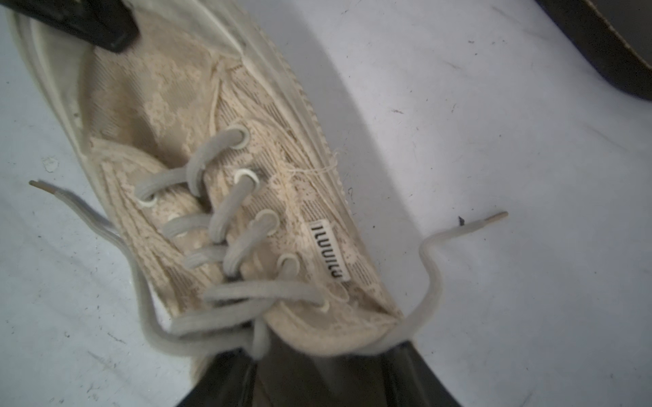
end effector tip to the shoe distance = 0.104 m
